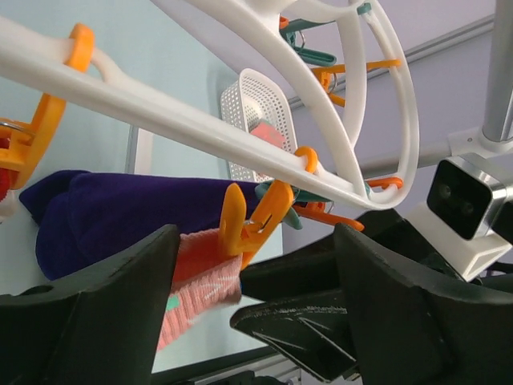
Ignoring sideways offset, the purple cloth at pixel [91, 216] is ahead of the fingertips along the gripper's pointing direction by 80 millimetres.
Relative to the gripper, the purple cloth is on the left.
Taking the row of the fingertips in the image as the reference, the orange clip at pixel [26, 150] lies above it.
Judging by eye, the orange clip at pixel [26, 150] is 93 millimetres from the camera.
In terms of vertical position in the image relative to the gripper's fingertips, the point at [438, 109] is further up.
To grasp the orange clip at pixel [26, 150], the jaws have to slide left.
